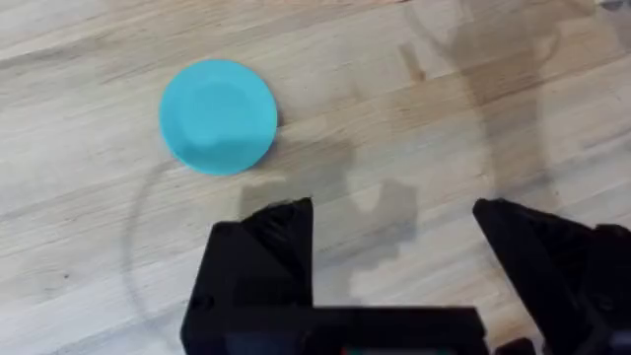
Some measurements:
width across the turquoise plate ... 4.6 inches
